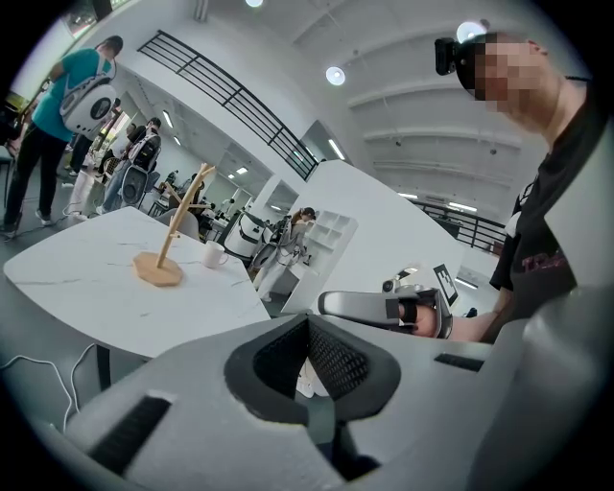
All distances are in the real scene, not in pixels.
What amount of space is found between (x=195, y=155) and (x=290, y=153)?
3318mm

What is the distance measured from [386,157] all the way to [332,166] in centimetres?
288.8

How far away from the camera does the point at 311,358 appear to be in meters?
0.094

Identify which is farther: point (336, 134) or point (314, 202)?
point (336, 134)

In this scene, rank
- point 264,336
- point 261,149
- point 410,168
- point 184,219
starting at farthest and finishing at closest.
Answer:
point 410,168 → point 261,149 → point 184,219 → point 264,336

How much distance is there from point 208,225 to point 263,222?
1.177m

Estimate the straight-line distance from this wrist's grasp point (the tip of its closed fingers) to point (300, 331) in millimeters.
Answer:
22

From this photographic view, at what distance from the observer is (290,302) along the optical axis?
2.063 metres

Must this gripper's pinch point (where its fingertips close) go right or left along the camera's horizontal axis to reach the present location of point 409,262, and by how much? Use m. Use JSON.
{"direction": "right", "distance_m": 1.403}

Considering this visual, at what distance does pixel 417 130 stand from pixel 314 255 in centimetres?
476.9

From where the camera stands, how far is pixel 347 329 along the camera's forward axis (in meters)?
0.082

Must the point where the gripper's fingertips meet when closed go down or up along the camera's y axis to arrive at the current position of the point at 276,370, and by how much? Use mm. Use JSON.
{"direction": "down", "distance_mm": 20}

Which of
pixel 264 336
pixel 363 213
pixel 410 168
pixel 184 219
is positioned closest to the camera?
pixel 264 336

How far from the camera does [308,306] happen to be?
227.4 cm

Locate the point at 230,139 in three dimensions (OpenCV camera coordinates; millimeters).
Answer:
(-1773, -2444, 2717)

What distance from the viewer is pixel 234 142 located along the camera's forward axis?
2.792 meters

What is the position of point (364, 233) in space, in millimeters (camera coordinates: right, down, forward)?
(960, -177, 2328)

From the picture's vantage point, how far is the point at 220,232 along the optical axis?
124.69 inches

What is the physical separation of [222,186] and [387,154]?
6.075 m

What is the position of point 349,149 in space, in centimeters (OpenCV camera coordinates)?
(150.0, -333.2, 443.5)

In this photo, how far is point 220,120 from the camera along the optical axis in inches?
92.22

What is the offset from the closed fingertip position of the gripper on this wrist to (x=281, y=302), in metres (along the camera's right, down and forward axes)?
(-0.430, 0.929, 2.195)

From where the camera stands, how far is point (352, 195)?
110.96 inches

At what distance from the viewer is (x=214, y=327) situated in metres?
0.292

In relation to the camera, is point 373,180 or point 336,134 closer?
point 373,180

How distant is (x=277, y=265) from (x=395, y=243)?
1747mm
